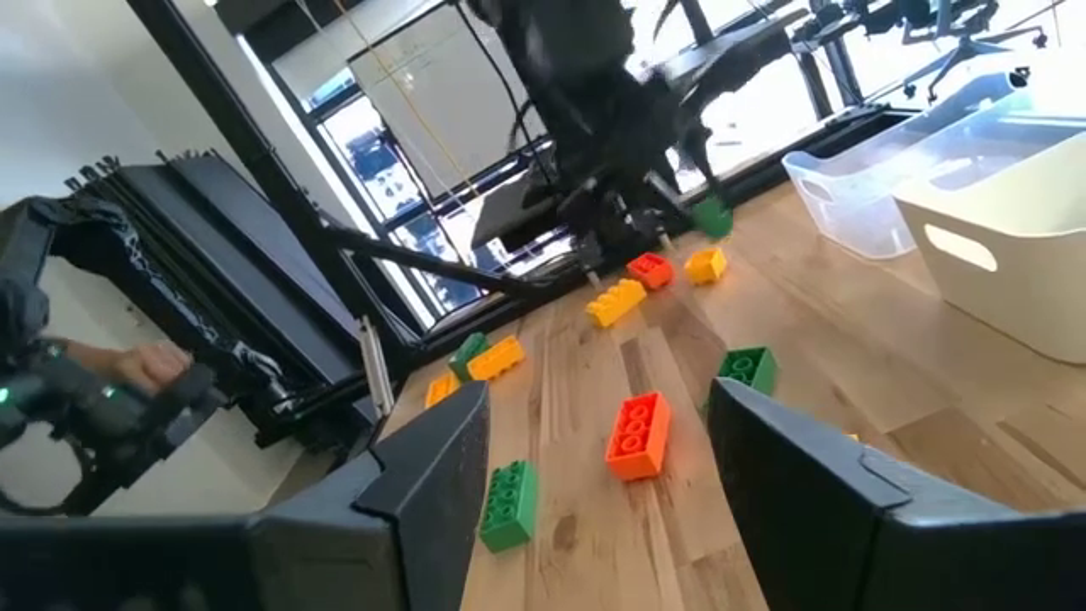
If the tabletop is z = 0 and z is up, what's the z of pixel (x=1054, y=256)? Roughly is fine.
0.07 metres
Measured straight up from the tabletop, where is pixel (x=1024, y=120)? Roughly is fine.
0.02 metres
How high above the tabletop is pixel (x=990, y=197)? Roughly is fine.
0.05 metres
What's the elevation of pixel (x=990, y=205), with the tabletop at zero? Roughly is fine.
0.04 metres
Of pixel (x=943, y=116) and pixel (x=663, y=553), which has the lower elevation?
Pixel (x=663, y=553)
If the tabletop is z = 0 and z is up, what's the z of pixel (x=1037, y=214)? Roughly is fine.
0.02 metres
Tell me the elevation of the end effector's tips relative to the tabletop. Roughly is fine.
0.19 metres
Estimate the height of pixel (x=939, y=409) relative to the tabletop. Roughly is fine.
0.00 metres
